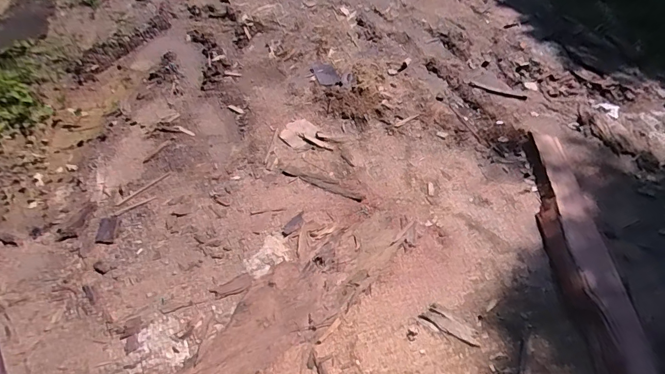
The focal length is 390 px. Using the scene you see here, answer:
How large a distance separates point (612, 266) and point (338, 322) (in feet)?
4.24

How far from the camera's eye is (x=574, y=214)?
1.96m

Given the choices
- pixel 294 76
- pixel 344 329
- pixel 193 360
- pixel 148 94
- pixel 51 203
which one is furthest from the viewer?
pixel 294 76

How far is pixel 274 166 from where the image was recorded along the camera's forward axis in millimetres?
1980

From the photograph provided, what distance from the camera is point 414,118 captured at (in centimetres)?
235.4

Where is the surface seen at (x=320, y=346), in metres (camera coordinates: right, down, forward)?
(-0.043, 0.586, 1.419)

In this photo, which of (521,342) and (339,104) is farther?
(339,104)

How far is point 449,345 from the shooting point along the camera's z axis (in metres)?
1.51

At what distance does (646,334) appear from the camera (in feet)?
5.04

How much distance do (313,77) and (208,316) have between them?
66.53 inches

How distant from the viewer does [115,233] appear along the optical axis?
158.8 cm

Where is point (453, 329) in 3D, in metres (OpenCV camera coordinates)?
(0.480, 0.564, 1.548)

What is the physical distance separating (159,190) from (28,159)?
26.86 inches

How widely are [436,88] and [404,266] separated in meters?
1.43

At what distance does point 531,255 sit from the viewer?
6.018ft

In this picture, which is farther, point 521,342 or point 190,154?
point 190,154

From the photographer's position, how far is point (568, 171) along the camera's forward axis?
7.068ft

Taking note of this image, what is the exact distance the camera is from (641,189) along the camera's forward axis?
222.3 cm

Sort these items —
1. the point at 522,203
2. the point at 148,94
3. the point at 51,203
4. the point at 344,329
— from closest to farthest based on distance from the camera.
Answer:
the point at 344,329, the point at 51,203, the point at 522,203, the point at 148,94

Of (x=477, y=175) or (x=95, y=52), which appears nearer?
(x=477, y=175)

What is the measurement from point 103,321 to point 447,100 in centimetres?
222.8

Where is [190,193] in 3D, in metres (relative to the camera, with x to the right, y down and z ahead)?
(-0.663, 0.030, 1.787)

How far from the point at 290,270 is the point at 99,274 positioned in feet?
2.44
